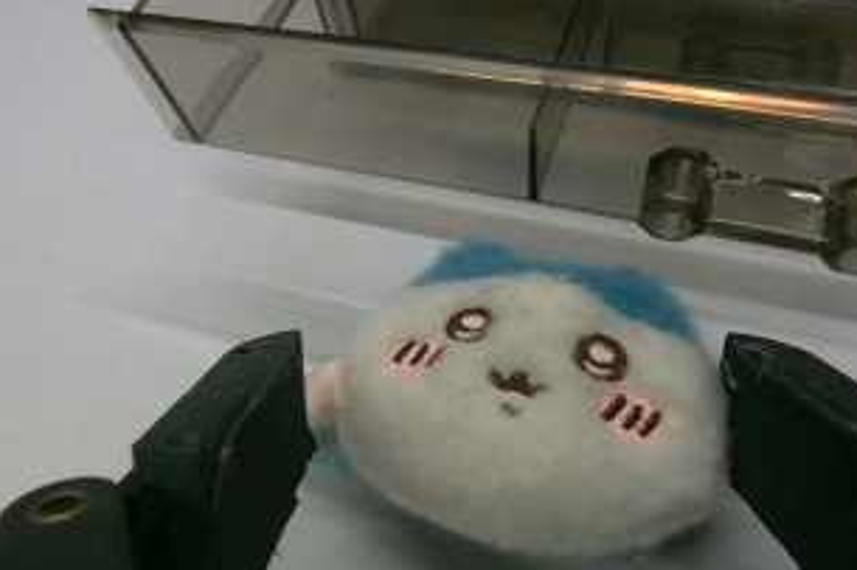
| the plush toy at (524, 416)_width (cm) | 5.4 |
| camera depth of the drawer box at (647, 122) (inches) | 3.4 |
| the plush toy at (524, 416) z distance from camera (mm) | 88 |
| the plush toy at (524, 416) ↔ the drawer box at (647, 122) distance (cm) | 4.5 |
